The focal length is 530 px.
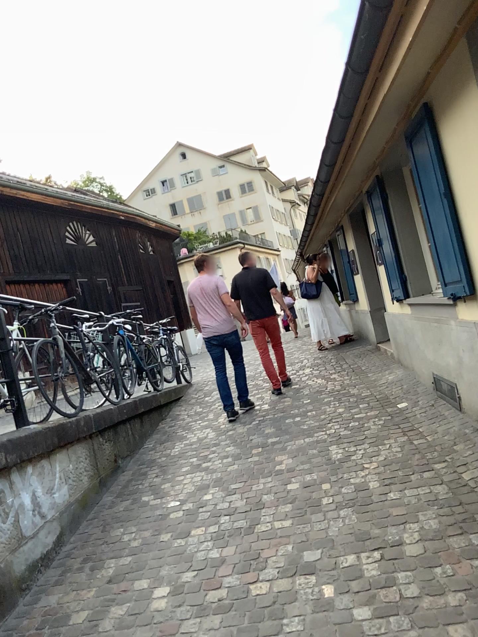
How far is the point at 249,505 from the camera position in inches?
139

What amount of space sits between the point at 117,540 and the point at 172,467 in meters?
1.18

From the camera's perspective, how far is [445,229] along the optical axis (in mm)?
3520

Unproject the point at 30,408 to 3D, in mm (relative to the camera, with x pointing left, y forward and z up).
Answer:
(1549, 3910, -674)

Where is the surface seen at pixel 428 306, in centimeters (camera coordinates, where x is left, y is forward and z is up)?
(-155, 435, 9)

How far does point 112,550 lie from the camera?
3328 millimetres

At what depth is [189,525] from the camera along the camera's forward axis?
3.43m

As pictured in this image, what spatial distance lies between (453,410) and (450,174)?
82.3 inches

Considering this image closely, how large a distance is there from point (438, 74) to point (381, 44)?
37cm

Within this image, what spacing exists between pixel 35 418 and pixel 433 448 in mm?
2841

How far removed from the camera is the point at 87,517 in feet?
12.8

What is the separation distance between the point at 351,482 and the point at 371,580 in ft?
3.45

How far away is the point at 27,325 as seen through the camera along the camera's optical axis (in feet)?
13.6

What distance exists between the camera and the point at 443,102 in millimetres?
3012

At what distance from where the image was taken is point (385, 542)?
270 centimetres

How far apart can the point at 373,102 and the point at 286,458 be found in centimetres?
270

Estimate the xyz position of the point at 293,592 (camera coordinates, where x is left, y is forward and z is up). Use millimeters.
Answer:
(-254, 2498, -1299)

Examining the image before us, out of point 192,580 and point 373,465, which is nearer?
point 192,580

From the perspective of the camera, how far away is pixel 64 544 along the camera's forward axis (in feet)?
11.6
